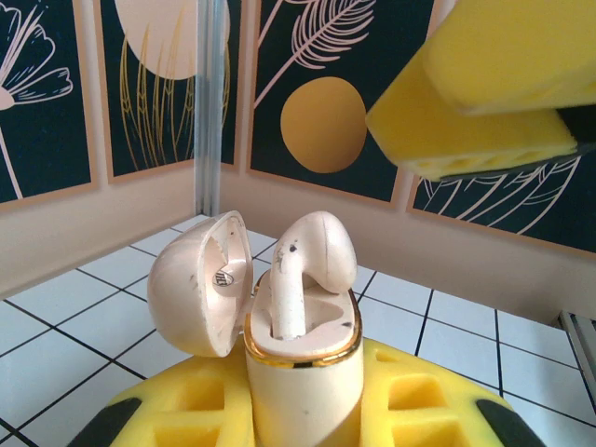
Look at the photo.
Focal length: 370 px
Input: Say whether the spot at pixel (x=88, y=151) sits closer to the lens than the spot at pixel (x=276, y=155) does.
Output: Yes.
Input: If I'm looking through this camera, how far away is the spot at pixel (x=249, y=57)?
Output: Roughly 725 mm.
Input: Which is at less depth: the spot at pixel (x=517, y=302) or the spot at pixel (x=486, y=27)?
Output: The spot at pixel (x=486, y=27).
Input: what is distance of the spot at pixel (x=284, y=37) to the camera
Output: Roughly 684 mm.
Input: What is the distance between the camera and the spot at pixel (x=372, y=61)?
Output: I'd estimate 634 mm.
Input: dist the spot at pixel (x=284, y=37) to the spot at pixel (x=486, y=27)?
Output: Best guess: 703 mm.
